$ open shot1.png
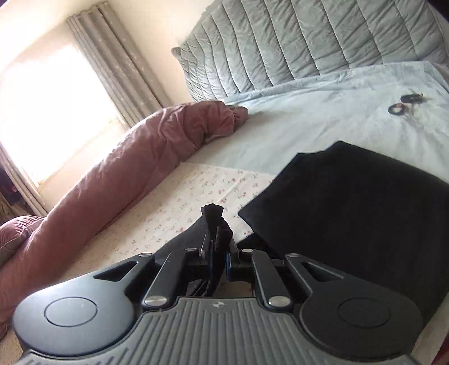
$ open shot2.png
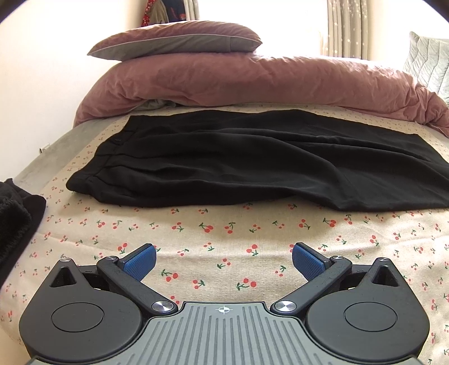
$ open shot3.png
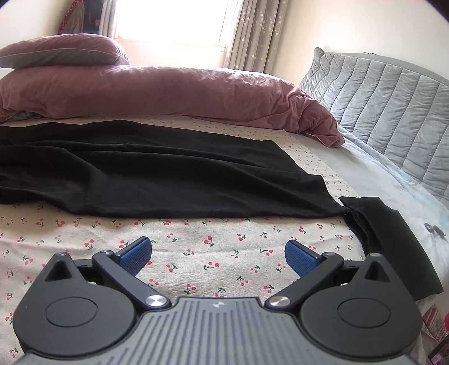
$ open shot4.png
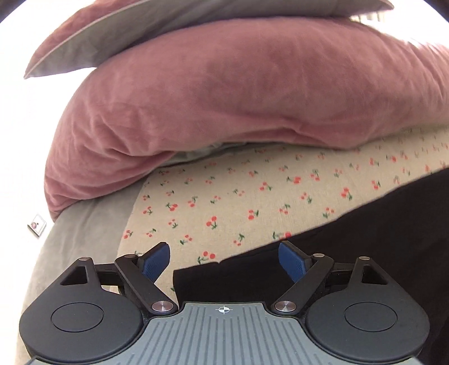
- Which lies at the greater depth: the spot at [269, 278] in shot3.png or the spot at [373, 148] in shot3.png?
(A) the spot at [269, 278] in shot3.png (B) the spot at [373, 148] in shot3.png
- B
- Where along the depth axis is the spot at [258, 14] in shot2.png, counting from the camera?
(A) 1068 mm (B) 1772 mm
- B
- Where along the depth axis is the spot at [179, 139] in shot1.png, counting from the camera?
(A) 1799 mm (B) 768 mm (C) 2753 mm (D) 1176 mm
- B
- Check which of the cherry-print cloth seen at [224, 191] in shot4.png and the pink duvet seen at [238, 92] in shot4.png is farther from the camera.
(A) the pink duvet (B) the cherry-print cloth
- B
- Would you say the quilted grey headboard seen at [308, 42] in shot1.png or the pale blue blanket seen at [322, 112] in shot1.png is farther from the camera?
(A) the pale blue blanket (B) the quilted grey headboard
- B
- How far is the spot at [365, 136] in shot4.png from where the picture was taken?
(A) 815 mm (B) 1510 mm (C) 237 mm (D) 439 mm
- C
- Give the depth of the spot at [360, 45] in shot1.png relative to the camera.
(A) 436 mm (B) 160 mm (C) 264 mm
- A
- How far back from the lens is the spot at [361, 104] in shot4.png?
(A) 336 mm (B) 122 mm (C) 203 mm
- C
